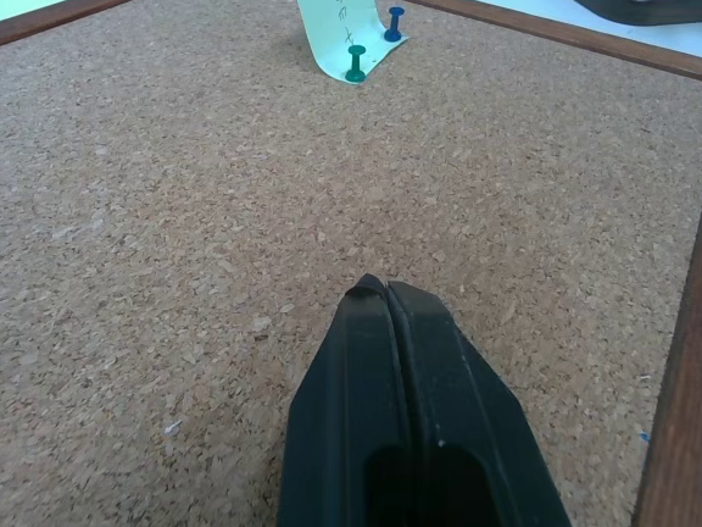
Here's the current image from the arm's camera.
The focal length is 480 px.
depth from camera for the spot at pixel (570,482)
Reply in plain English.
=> Close to 8.7 centimetres.
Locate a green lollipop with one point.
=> I don't see the green lollipop anywhere in the frame.
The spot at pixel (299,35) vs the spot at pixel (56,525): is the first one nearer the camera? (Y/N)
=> N.
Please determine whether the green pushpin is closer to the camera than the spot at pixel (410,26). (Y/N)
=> Y.
